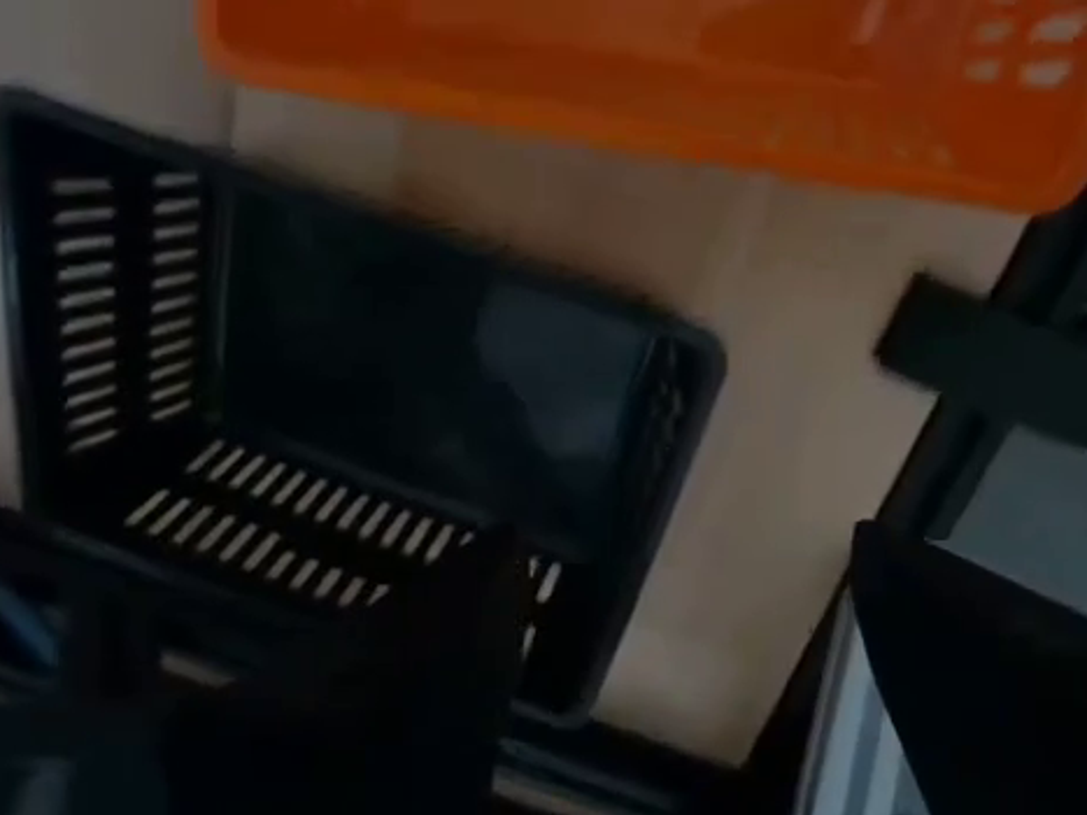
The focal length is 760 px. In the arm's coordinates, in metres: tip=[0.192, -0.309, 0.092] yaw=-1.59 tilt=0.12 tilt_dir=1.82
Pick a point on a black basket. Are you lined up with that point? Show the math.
Black basket: pixel (329, 387)
Where the gripper would land: (709, 425)
Gap right in the picture ≈ -0.117 m
Gap up in the picture ≈ -0.016 m (as if seen from straight overhead; perspective puts the point's pixel above the landing spot)
Picture right, in the arm's axes = (cos(yaw), sin(yaw)) = (cos(-1.59), sin(-1.59)) = (-0.019, -1.000)
Picture up, in the arm's axes = (-sin(yaw), cos(yaw)) = (1.000, -0.019)
Move = gap right × picture right + gap up × picture up = -0.117 × (-0.019, -1.000) + (-0.016) × (1.000, -0.019) = (-0.014, 0.117) m
New position = tip + move = (0.192, -0.309) + (-0.014, 0.117) = (0.178, -0.192) m
Length of the move = √((-0.014)² + 0.117²) = 0.118 m
Lined up (within 0.02 m)? 0.118 ≥ 0.02, so no
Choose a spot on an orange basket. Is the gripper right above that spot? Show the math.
Orange basket: pixel (934, 96)
Where the gripper would land: (709, 425)
Gap right in the picture ≈ 0.046 m
Gap up in the picture ≈ 0.064 m
Picture right, in the arm's axes = (cos(yaw), sin(yaw)) = (cos(-1.59), sin(-1.59)) = (-0.019, -1.000)
Picture up, in the arm's axes = (-sin(yaw), cos(yaw)) = (1.000, -0.019)
Move = gap right × picture right + gap up × picture up = 0.046 × (-0.019, -1.000) + 0.064 × (1.000, -0.019) = (0.063, -0.047) m
New position = tip + move = (0.192, -0.309) + (0.063, -0.047) = (0.255, -0.356) m
Length of the move = √(0.063² + (-0.047)²) = 0.079 m
Lined up (within 0.02 m)? 0.079 ≥ 0.02, so no
